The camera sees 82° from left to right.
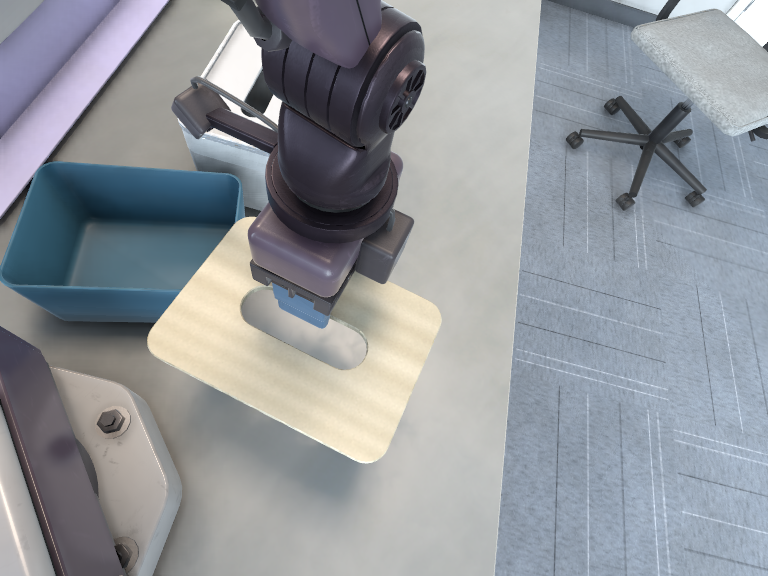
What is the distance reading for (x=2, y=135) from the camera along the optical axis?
499mm

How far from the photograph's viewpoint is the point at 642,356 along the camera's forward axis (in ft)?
4.595

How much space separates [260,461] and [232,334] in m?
0.160

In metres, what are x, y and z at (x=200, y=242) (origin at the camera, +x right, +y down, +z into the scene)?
(-0.202, -0.050, 0.488)

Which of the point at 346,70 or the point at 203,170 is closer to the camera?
the point at 346,70

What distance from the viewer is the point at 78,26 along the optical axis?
56.4 centimetres

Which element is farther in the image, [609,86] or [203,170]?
[609,86]

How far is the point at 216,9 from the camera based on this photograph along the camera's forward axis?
66.4 cm

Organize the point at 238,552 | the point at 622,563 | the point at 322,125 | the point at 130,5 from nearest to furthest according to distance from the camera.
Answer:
the point at 322,125 < the point at 238,552 < the point at 130,5 < the point at 622,563

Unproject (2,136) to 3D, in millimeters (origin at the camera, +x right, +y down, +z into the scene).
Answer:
(-429, -170, 498)

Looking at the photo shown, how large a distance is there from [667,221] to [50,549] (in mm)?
1951

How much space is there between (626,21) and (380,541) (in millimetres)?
2691

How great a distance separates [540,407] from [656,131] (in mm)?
1152

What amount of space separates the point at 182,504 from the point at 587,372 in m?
1.247

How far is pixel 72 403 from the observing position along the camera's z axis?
36.1 cm

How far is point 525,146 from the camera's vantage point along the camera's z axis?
2.121 feet

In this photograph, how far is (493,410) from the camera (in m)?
0.465

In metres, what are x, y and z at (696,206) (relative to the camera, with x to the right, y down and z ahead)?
(1.229, -0.321, 1.742)

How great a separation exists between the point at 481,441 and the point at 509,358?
9.8 centimetres

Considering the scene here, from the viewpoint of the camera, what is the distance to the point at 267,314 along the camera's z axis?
469 mm

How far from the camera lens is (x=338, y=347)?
46.6 cm

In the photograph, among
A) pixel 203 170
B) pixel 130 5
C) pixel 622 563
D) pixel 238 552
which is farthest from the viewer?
pixel 622 563
